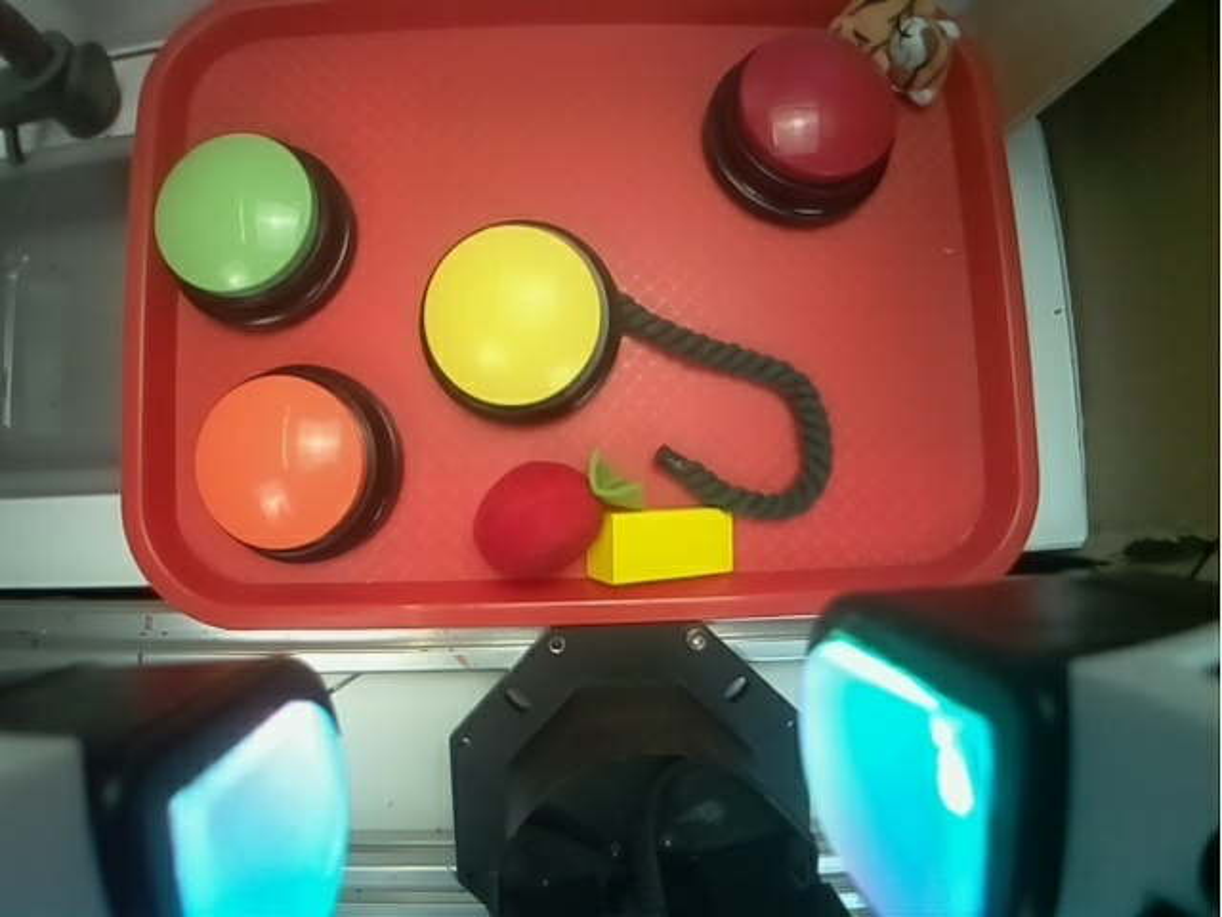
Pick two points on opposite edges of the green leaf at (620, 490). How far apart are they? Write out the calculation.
True size ≈ 2.8 cm
Edges: (589, 466), (643, 508)
Apparent size = √((643 − 589)² + (508 − 466)²) = 68 px
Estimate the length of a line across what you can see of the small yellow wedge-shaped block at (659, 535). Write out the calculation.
True size ≈ 2.9 cm
Edges: (657, 511), (663, 579)
Apparent size = √((663 − 657)² + (579 − 511)²) = 68 px
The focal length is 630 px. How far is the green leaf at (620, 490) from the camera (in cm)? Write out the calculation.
Depth = focal length × true size ÷ apparent size = 630 × 2.8 ÷ 68 = 25.9 cm
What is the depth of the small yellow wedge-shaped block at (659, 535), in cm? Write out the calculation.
Depth = focal length × true size ÷ apparent size = 630 × 2.9 ÷ 68 = 26.9 cm
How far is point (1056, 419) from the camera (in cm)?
29.7
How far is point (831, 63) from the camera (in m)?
0.26
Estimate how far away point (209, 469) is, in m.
0.25
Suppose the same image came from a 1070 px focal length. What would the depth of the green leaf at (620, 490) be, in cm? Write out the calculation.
Depth = focal length × true size ÷ apparent size = 1070 × 2.8 ÷ 68 = 44.1 cm
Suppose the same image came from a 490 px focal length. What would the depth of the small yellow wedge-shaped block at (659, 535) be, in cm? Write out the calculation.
Depth = focal length × true size ÷ apparent size = 490 × 2.9 ÷ 68 = 20.9 cm
